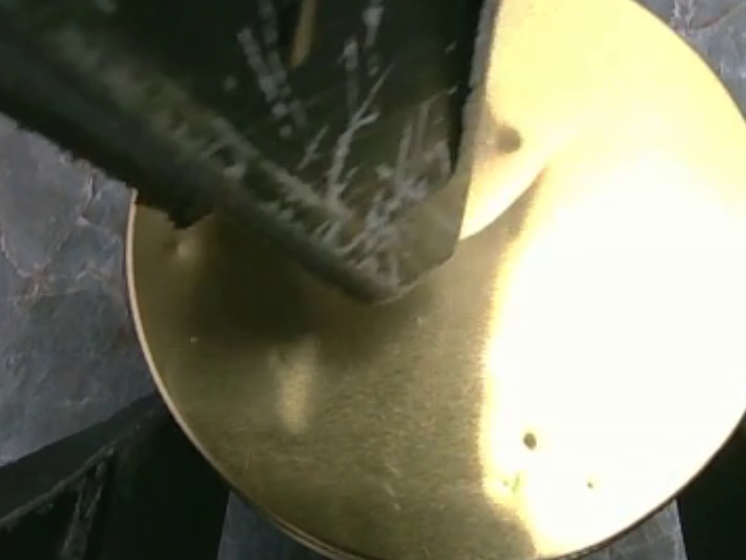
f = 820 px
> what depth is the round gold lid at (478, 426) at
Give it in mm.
About 95 mm.
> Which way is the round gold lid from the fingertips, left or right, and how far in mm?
3 mm right.
